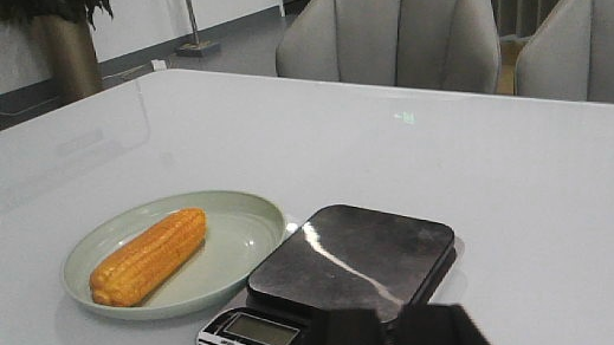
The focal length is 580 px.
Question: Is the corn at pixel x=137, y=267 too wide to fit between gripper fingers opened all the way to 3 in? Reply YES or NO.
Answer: NO

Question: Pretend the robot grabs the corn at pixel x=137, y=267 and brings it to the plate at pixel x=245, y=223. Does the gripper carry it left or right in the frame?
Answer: right

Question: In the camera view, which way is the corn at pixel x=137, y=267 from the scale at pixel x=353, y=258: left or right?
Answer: left

